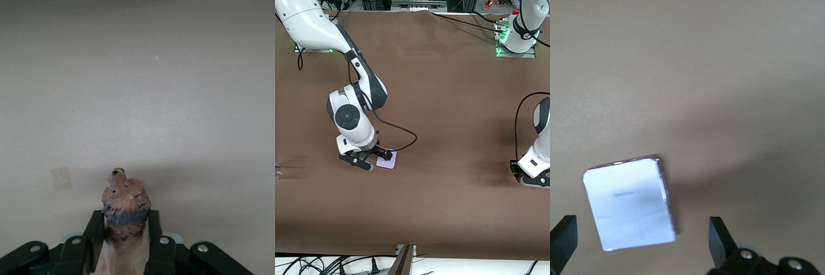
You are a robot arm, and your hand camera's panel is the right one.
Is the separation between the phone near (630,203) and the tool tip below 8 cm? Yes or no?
yes
